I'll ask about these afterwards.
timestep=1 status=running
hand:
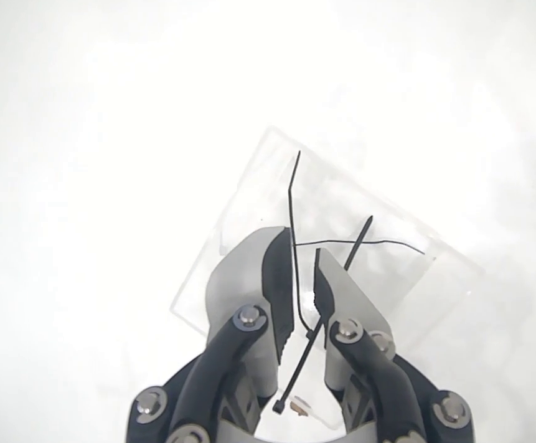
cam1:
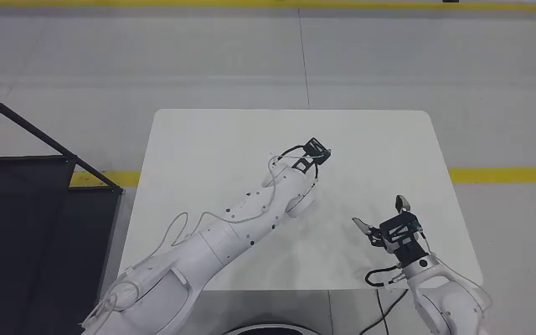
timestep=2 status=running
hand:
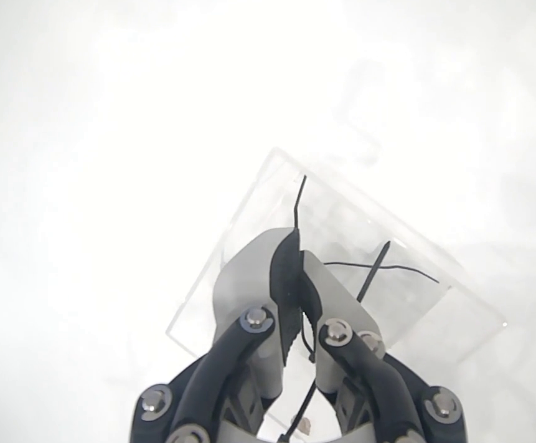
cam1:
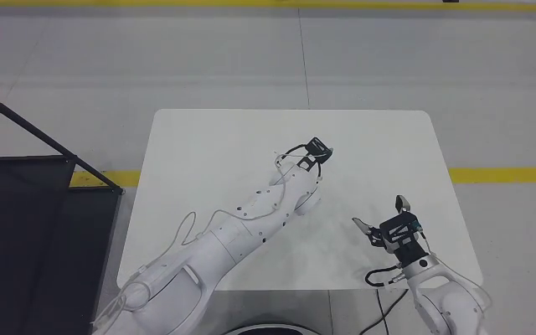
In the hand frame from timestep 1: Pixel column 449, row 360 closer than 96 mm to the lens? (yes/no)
No
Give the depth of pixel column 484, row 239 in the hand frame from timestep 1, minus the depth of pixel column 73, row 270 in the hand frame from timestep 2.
-79 mm
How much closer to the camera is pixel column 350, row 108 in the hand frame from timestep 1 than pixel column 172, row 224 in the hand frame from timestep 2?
31 mm
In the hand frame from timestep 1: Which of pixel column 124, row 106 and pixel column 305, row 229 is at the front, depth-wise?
Pixel column 305, row 229
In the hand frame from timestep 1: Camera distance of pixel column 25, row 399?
260 mm
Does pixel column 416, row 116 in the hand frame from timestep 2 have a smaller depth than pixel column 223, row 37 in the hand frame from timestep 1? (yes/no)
Yes
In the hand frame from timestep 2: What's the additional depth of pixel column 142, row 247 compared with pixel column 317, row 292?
80 mm
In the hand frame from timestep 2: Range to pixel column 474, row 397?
125 mm
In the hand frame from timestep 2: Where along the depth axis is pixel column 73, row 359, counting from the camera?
226 mm
